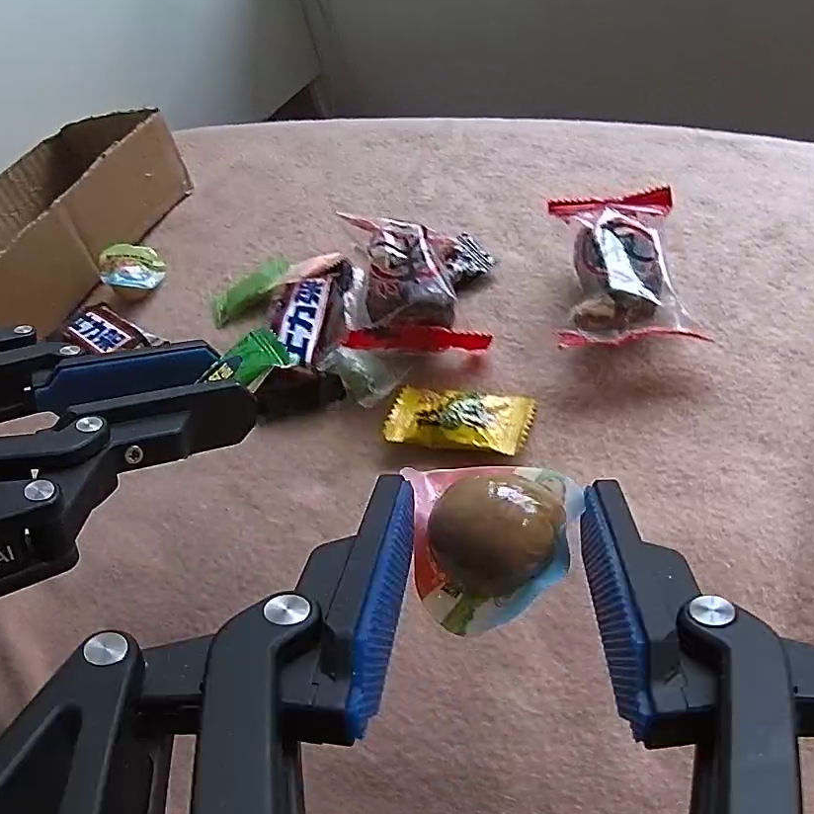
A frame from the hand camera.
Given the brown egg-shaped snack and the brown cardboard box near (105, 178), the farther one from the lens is the brown cardboard box.
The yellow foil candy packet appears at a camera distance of 20 centimeters.
